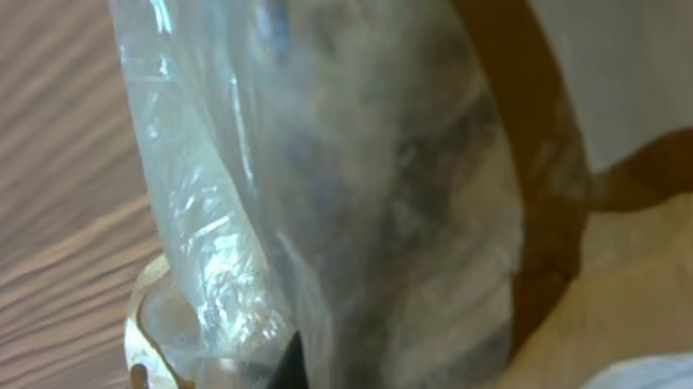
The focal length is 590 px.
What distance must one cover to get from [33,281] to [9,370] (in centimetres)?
5.8

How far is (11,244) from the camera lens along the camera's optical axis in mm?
260

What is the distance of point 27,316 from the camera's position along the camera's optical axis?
277mm

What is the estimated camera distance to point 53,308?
272mm

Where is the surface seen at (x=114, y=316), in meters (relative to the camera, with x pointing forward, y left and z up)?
(0.266, 0.102, -0.053)

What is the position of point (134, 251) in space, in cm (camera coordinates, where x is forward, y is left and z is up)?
(24.9, 8.8, -2.3)

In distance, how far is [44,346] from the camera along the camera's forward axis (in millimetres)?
283

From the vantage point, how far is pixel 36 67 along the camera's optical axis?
0.727ft

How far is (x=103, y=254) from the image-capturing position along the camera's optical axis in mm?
253

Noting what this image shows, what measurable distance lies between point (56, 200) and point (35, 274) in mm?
42

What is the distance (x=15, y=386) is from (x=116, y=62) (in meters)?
0.182

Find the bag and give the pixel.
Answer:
(346, 134)

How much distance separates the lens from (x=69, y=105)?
226mm

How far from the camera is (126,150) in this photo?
22.9cm
